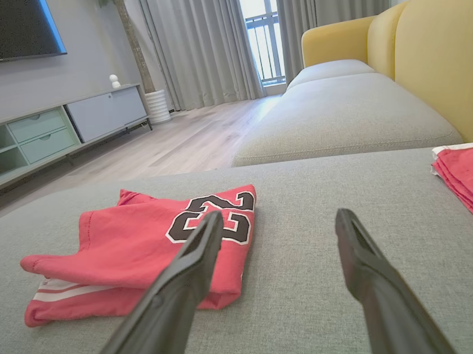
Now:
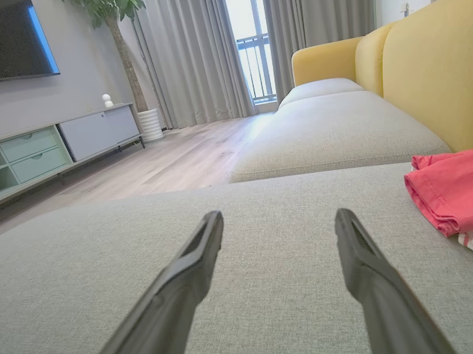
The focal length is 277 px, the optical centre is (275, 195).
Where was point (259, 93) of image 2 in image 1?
[267, 75]
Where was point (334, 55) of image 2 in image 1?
[346, 35]
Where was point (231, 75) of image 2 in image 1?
[239, 56]
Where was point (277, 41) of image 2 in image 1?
[287, 19]
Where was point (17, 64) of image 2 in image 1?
[23, 43]
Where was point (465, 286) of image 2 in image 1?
[461, 280]
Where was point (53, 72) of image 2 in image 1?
[60, 51]
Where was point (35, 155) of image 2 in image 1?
[43, 136]
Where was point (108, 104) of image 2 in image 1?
[115, 85]
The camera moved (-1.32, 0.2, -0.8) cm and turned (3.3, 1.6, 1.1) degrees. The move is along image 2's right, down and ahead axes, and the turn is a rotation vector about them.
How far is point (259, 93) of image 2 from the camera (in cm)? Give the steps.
Match in image 1: (267, 75)
Lens distortion: small
Without the rotation = (267, 75) rotated by (-3.3, -1.6, -1.1) degrees = (257, 94)
Parallax in x = 257 - 259 = -2 px, too small to triangulate
Depth ≈ 386.2 cm
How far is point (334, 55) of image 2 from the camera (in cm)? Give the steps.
Match in image 1: (346, 35)
Lens distortion: small
Without the rotation = (346, 35) rotated by (-3.3, -1.6, -1.1) degrees = (333, 55)
Parallax in x = 333 - 334 = -1 px, too small to triangulate
Depth ≈ 253.1 cm
